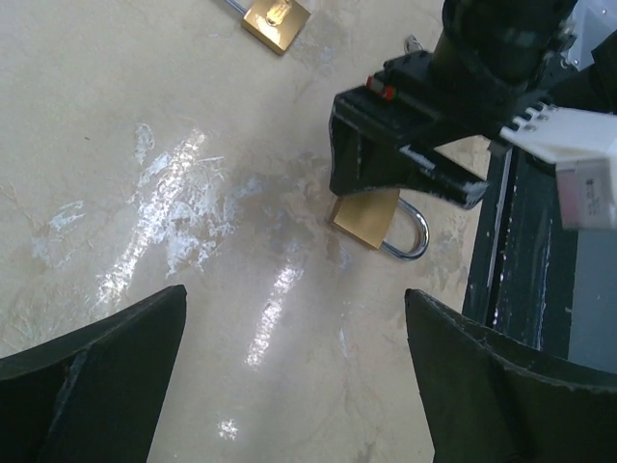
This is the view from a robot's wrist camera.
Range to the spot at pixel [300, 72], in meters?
~0.353 m

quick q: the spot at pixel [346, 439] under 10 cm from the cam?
No

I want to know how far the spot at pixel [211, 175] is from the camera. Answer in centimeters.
~29.7 cm

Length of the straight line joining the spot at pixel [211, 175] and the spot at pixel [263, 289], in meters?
~0.100 m

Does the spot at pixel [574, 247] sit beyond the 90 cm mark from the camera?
No

